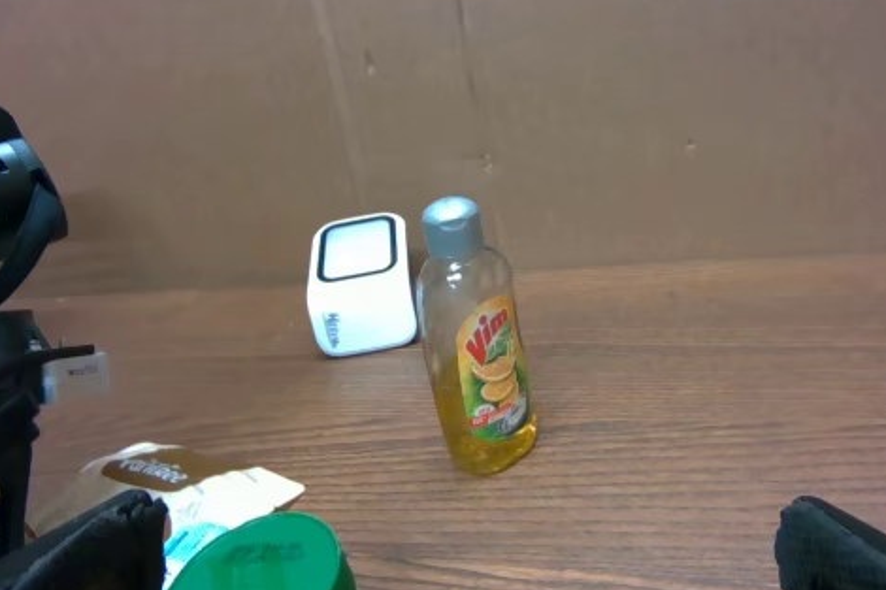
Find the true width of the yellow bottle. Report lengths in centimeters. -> 5.5 cm
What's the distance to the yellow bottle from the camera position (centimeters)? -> 33.0 cm
